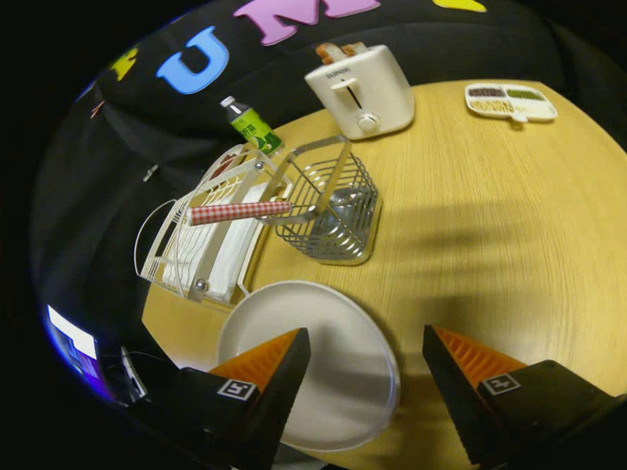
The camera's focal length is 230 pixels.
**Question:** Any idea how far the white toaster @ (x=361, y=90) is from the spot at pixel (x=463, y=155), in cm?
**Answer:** 17.1 cm.

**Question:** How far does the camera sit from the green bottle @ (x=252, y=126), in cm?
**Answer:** 43.6 cm.

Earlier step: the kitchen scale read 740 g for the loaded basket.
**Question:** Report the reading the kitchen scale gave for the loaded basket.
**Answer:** The kitchen scale read 740 g.

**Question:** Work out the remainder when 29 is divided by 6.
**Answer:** The remainder is 5

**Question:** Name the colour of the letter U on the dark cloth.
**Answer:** The letter U is blue.

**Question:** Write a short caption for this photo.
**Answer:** A robot gripper reaches over a wooden table set with kitchen items.

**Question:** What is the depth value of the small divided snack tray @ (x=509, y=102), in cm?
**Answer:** 20.1 cm.

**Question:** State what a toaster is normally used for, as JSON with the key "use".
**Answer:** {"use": "browning slices of bread with heat"}

